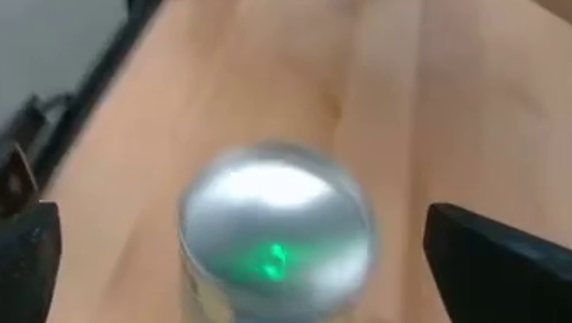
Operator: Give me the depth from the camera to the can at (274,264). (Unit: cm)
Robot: 18.0 cm.
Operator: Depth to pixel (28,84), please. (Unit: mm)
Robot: 1457 mm.
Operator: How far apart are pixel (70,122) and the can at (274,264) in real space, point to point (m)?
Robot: 0.209 m.
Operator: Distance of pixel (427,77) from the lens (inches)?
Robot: 15.8 in.
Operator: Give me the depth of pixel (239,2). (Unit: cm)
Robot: 43.5 cm.
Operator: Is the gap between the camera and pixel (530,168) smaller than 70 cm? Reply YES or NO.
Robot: YES.
